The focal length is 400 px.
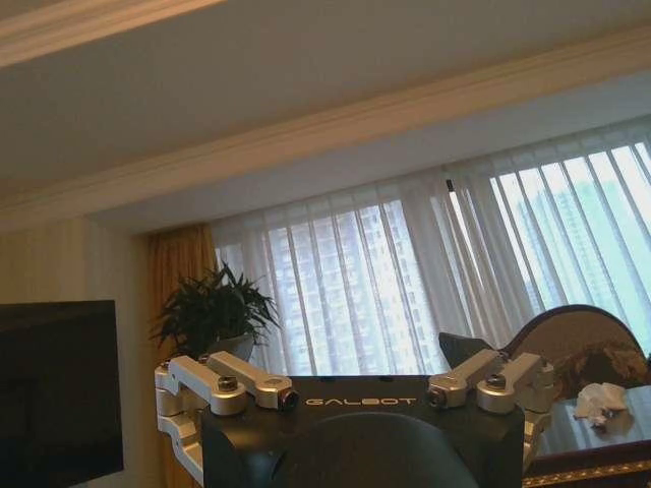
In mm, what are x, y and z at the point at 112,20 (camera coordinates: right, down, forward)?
(-860, -916, 1594)

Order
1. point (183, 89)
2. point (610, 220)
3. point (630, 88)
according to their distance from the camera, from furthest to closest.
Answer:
1. point (610, 220)
2. point (630, 88)
3. point (183, 89)

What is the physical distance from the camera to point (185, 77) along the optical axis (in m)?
1.92

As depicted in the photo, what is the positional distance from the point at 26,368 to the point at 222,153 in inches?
60.74

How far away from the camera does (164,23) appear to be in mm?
1606

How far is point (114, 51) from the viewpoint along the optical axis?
5.527ft

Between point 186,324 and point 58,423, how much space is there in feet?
2.49

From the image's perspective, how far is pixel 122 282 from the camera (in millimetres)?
2841

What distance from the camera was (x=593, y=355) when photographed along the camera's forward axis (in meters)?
1.94

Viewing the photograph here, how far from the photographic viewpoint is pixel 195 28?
1657 mm

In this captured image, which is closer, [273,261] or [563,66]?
[563,66]

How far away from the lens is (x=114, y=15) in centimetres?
159.0

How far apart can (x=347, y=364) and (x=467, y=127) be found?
1823mm

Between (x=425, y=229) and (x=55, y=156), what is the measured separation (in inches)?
98.92

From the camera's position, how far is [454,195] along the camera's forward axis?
3.18m

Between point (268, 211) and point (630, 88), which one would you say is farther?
point (268, 211)

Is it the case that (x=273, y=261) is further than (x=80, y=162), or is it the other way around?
(x=273, y=261)

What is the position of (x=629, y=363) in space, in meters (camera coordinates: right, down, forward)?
(1.431, 0.543, 1.883)

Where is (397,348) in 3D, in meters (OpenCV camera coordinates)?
(0.513, 0.726, 2.930)

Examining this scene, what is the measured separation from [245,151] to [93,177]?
1.02 metres

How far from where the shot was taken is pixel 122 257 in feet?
9.50

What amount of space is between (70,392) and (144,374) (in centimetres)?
83.7

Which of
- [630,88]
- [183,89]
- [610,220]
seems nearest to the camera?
[183,89]
